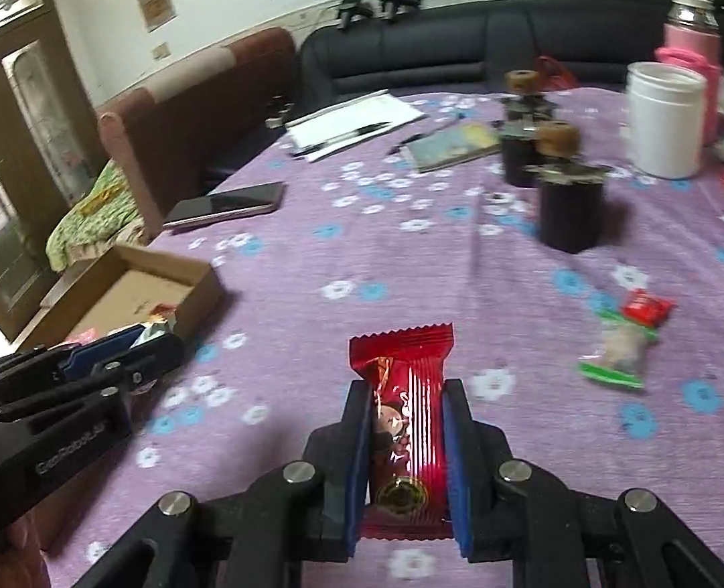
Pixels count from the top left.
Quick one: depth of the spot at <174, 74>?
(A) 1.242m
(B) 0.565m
A
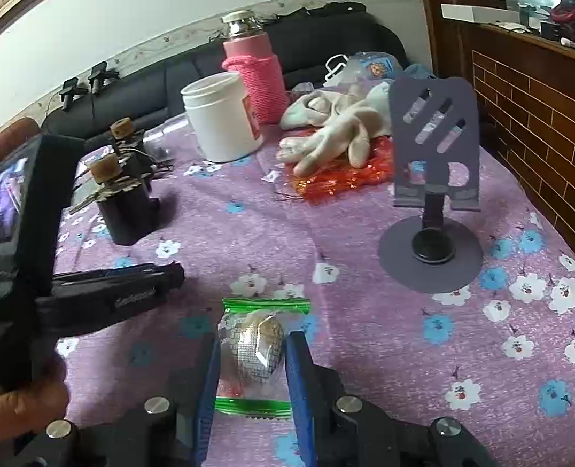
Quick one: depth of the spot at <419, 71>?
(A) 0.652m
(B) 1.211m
B
